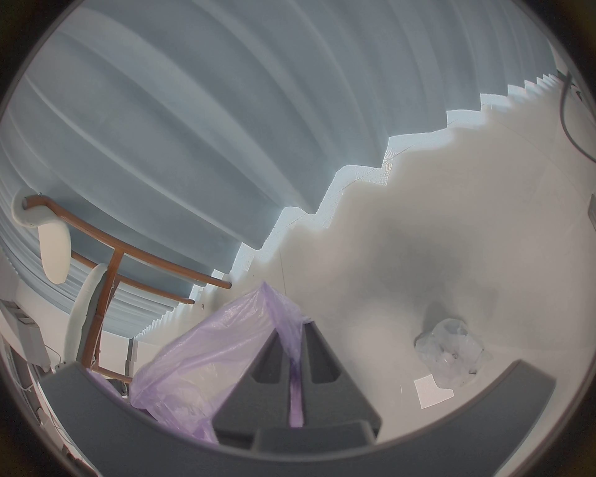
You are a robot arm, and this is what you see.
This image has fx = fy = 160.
Question: In this picture, how far from the camera is the point at (x=404, y=347)? Reply in plain English.
Answer: The estimated depth of the point at (x=404, y=347) from the camera is 7.5 inches.

Question: The point at (x=268, y=208) is how far from the camera? Reply in plain English.
Answer: The point at (x=268, y=208) lies at roughly 18.9 inches from the camera.

Question: Guess how far the point at (x=247, y=266) is from the lens. Reply in plain English.
Answer: The range from the camera to the point at (x=247, y=266) is 20.5 inches.

